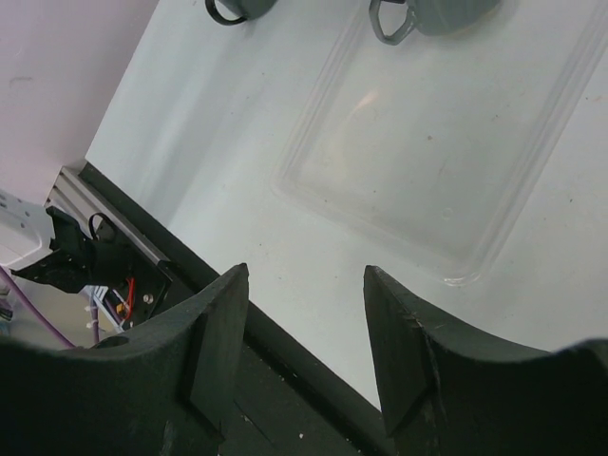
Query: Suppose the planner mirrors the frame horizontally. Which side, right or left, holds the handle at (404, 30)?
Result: Left
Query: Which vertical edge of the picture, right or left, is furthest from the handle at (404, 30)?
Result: Left
